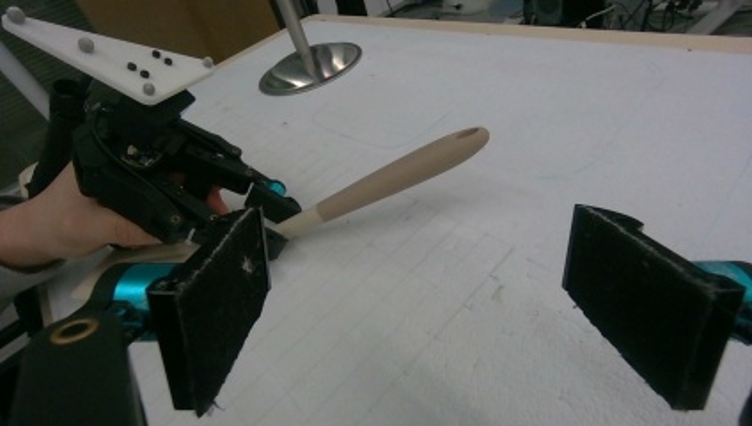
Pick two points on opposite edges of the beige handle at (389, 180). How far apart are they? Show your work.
True size ≈ 15.0 cm
Edge pixels: (282, 234), (486, 132)
Size in the image = √((486 − 282)² + (234 − 132)²) = 228 px
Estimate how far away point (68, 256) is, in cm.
26.8
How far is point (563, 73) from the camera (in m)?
0.348
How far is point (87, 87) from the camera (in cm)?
20.8
